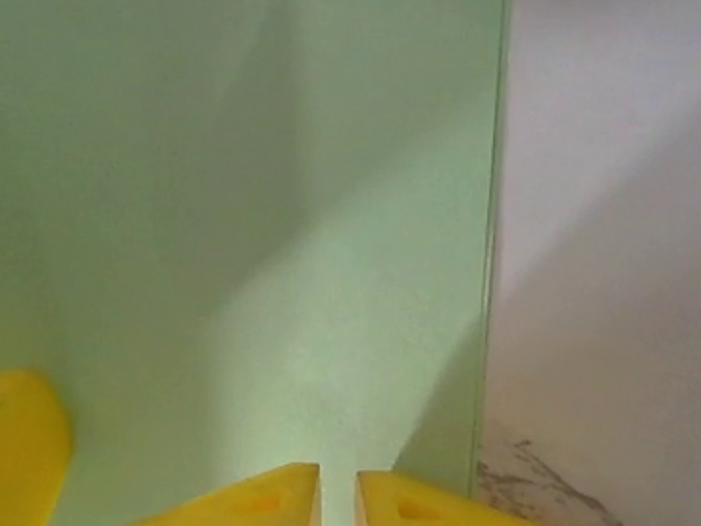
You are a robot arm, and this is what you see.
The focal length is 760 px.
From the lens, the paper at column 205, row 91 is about 9.5 centimeters away.
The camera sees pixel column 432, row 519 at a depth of 7.8 centimeters.
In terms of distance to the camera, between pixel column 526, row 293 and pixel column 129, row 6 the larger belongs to pixel column 129, row 6.
